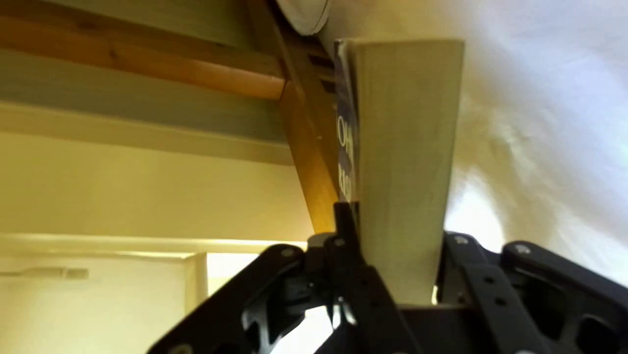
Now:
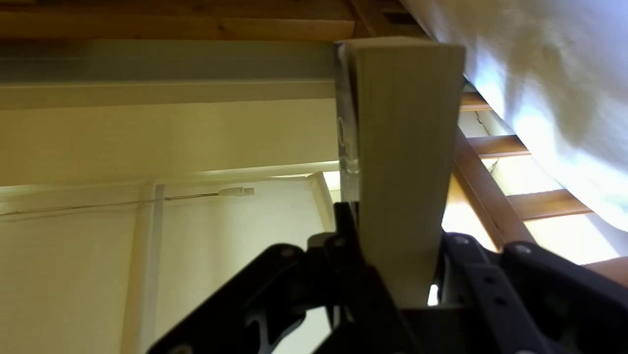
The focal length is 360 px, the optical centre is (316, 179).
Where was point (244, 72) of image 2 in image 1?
[143, 113]
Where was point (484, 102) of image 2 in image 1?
hidden
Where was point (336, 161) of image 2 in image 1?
[232, 239]
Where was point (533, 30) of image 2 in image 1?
[479, 119]
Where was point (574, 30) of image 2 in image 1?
[529, 125]
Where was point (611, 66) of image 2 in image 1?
[575, 175]
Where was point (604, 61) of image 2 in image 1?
[567, 167]
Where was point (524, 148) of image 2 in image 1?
hidden
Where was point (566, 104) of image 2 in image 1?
[517, 214]
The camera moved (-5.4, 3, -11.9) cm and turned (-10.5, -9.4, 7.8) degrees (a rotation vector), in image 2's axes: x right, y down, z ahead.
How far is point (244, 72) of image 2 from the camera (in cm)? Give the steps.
Same point in image 1: (143, 113)
Lens distortion: small
Without the rotation = (143, 113) rotated by (10.5, 9.4, -7.8) degrees = (194, 69)
Shift in x = 194 - 244 = -50 px
Pixels from centre = 194 - 316 = -122 px
Depth = (focal length * move right - pixels from centre * move ahead) / shift = (360 * (-5.4) - (-122) * (-11.9)) / (-50) = (-1944 - 1451.8) / (-50) = -3395.8 / (-50) = 67.9 cm
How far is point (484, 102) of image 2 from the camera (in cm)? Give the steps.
Same point in image 1: hidden, so can't triangulate
Estimated depth ~ 55.6 cm
